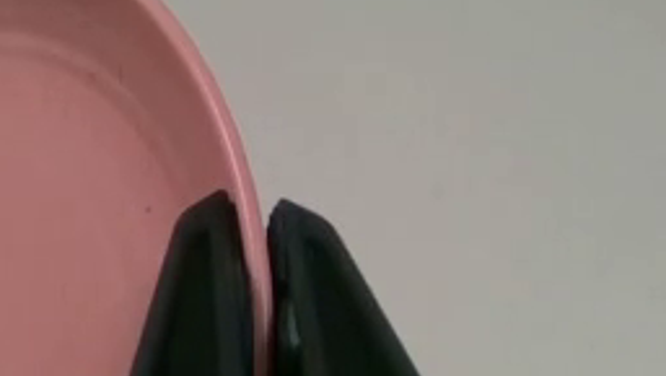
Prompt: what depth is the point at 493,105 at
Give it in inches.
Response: Roughly 21.9 inches

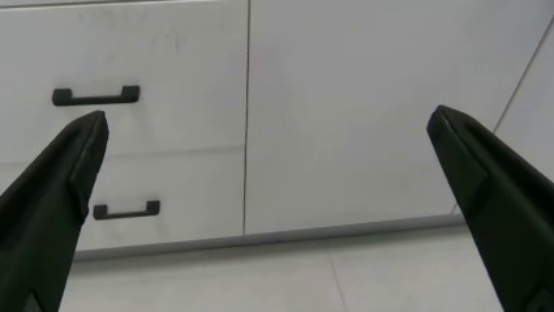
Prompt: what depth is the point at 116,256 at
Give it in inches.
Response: Roughly 31.5 inches

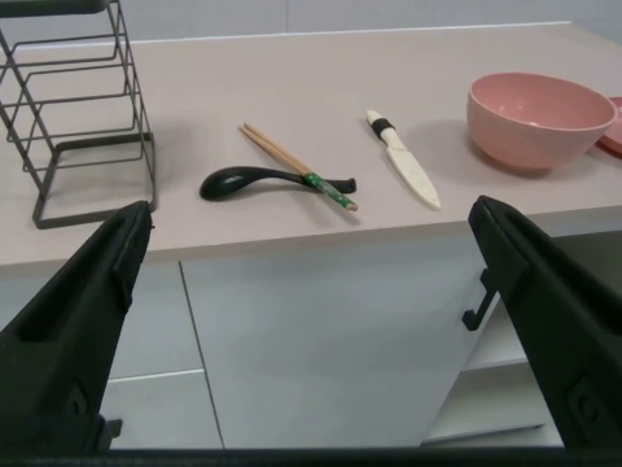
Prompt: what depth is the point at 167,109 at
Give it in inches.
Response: Roughly 23.3 inches

